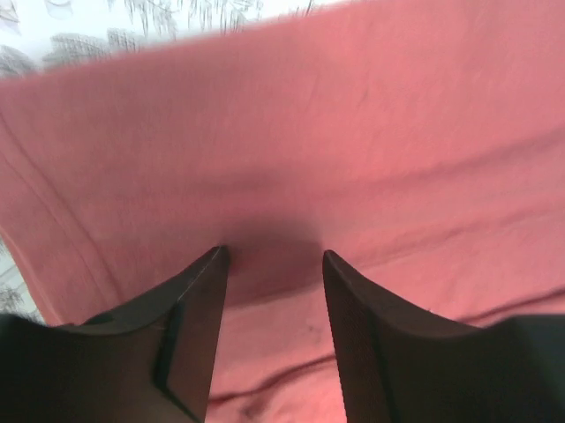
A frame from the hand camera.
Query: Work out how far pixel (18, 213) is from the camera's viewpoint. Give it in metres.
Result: 0.135m
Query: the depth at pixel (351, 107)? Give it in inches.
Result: 5.4in
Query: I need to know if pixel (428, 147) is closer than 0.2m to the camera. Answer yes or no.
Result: Yes
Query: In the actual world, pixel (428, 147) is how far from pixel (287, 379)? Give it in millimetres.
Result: 135mm
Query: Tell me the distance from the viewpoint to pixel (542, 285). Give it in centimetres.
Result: 18.3cm
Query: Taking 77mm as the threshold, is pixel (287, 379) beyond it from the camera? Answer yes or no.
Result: Yes
